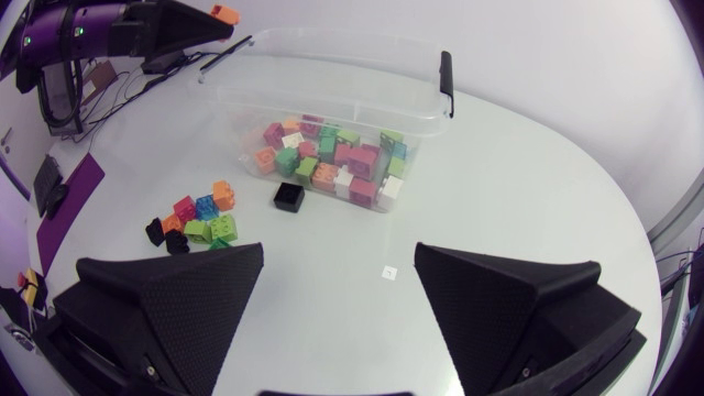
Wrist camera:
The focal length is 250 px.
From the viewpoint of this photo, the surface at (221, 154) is 41.3cm away.
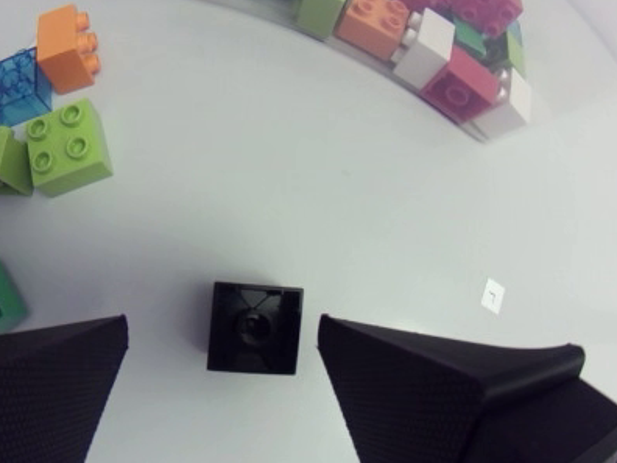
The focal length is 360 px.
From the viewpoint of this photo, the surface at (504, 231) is 18.5cm away.
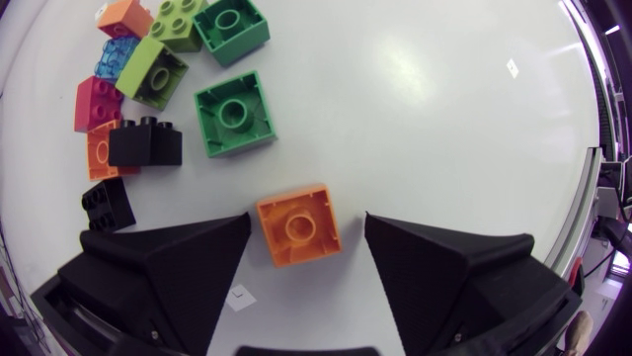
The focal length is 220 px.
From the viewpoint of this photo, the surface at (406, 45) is 11.9cm away.
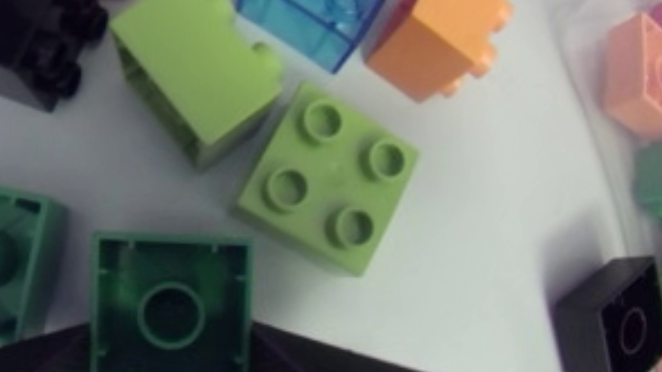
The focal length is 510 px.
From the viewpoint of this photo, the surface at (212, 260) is 10.1cm away.
